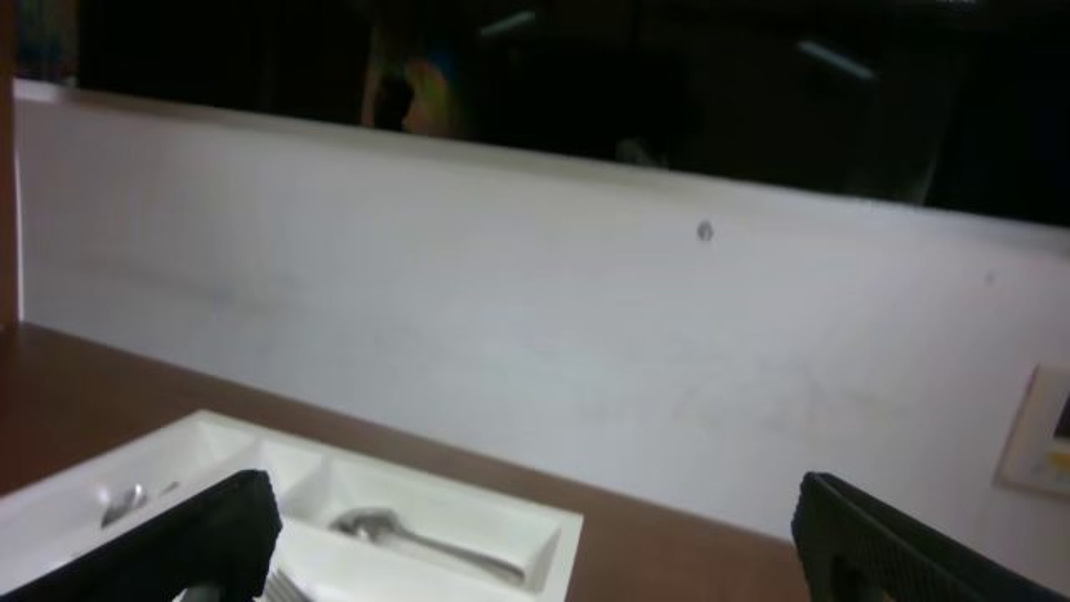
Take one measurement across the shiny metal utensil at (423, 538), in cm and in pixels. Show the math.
Physical span ≈ 17.8 cm
Edge pixels: (343, 515), (518, 567)
Apparent span = √((518 − 343)² + (567 − 515)²) = 183 px
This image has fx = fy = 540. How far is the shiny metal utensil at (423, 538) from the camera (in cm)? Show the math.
Depth = focal length × physical span / apparent span = 540 × 17.8 / 183 = 52.5 cm
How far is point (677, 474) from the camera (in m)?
0.651
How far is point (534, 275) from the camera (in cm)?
66.5
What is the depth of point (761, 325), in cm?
60.4
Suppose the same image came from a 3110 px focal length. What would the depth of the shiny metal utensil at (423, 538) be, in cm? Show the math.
Depth = focal length × physical span / apparent span = 3110 × 17.8 / 183 = 302.5 cm
